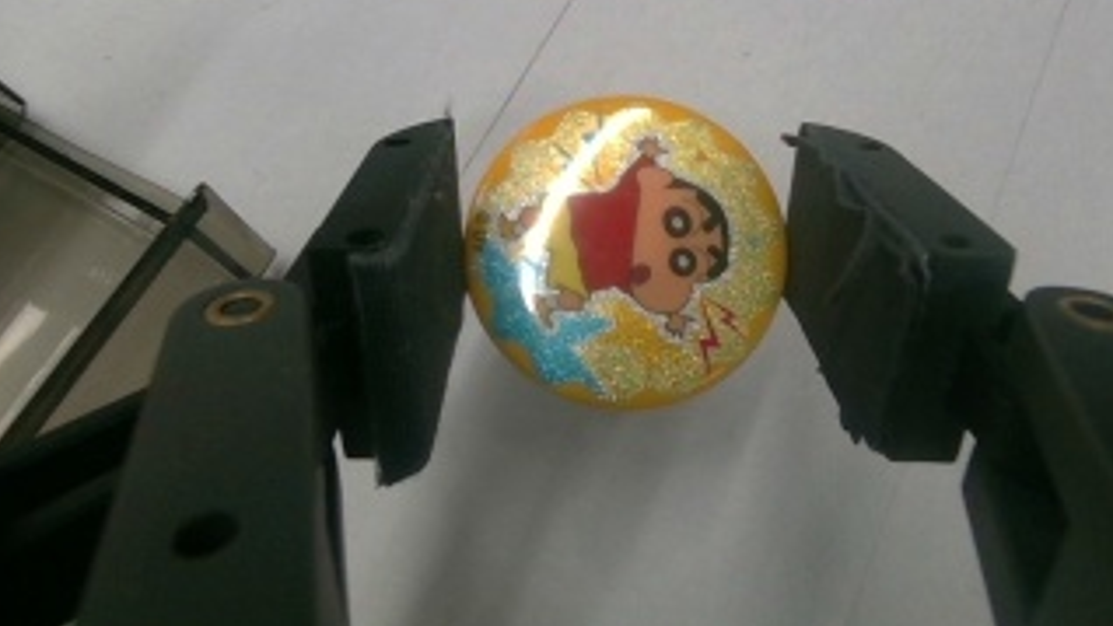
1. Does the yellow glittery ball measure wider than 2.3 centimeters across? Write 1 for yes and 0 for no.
1
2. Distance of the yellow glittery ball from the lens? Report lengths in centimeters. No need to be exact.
approximately 9 centimeters
